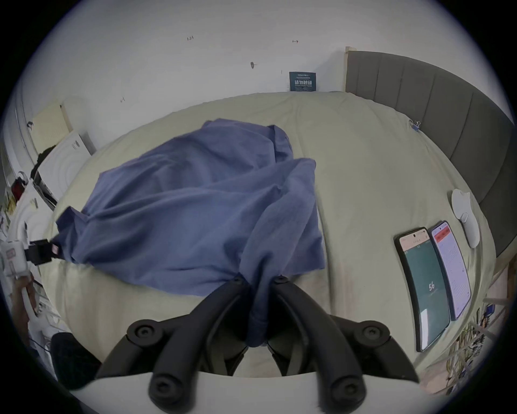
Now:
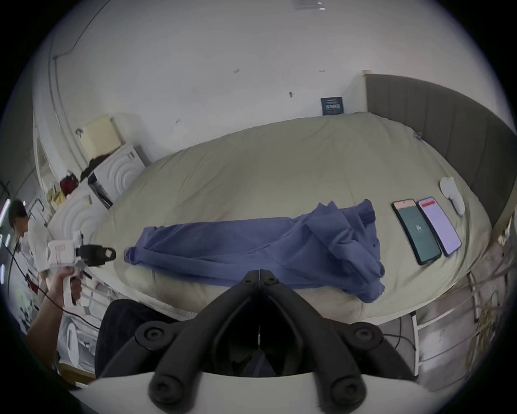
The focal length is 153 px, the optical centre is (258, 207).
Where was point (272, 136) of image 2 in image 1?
[216, 112]
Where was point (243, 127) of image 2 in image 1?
[192, 104]
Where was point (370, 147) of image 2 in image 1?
[353, 129]
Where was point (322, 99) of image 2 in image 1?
[291, 73]
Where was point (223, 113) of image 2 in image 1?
[170, 89]
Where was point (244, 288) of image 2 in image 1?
on the gripper
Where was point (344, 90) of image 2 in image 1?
[319, 65]
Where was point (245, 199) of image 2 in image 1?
hidden
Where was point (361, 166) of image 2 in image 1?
[341, 159]
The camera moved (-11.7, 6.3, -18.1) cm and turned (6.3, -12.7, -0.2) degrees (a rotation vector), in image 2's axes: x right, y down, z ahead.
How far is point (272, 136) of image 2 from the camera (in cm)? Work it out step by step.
Same point in image 1: (216, 112)
Lens distortion: too large to triangulate
Depth by eye ≈ 75.4 cm
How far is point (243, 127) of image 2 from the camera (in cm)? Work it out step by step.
Same point in image 1: (192, 104)
Lens distortion: too large to triangulate
Depth by eye ≈ 114.1 cm
